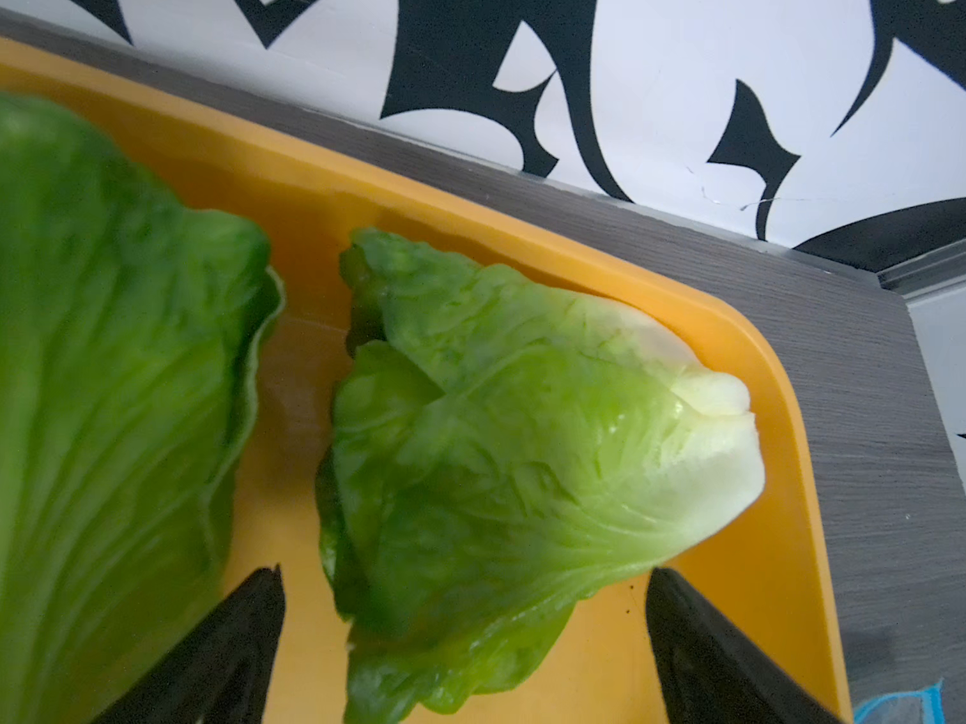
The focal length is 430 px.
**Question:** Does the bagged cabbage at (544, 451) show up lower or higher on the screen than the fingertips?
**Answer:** Higher.

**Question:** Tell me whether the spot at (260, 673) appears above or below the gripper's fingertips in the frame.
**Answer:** Below.

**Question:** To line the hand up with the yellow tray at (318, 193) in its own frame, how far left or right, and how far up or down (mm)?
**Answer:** Left: 51 millimetres and up: 67 millimetres.

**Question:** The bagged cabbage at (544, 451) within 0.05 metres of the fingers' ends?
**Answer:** Yes.

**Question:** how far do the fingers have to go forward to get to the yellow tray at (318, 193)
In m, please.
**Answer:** 0.079 metres.

